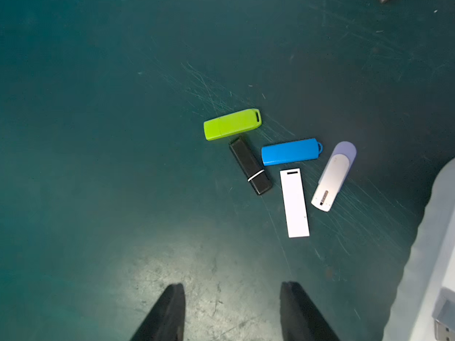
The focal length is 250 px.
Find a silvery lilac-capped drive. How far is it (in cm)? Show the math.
Position in the image: (334, 177)
Edges: (318, 208), (349, 142)
Apparent span = sqrt((349 - 318)^2 + (208 - 142)^2) = 73 px
Physical span ≈ 6.2 cm
Depth = focal length * physical span / apparent span = 250 * 6.2 / 73 = 21.2 cm
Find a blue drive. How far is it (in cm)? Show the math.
Position in the image: (291, 151)
Edges: (261, 156), (322, 147)
Apparent span = sqrt((322 - 261)^2 + (156 - 147)^2) = 62 px
Physical span ≈ 5.5 cm
Depth = focal length * physical span / apparent span = 250 * 5.5 / 62 = 22.2 cm
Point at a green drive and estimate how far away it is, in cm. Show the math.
Position in the image: (232, 124)
Edges: (204, 132), (261, 116)
Apparent span = sqrt((261 - 204)^2 + (132 - 116)^2) = 59 px
Physical span ≈ 5.9 cm
Depth = focal length * physical span / apparent span = 250 * 5.9 / 59 = 25.0 cm
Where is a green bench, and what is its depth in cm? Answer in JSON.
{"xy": [28, 144], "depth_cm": 31.6}
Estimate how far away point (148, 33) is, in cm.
29.8
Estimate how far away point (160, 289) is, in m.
0.25
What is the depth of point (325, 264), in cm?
21.5
